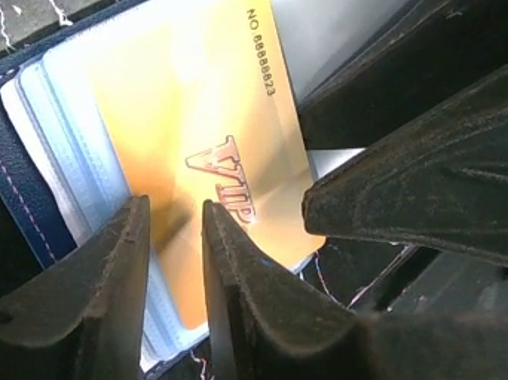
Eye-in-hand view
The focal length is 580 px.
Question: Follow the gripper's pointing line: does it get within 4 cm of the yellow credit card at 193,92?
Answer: Yes

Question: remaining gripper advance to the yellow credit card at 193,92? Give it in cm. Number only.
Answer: 2.5

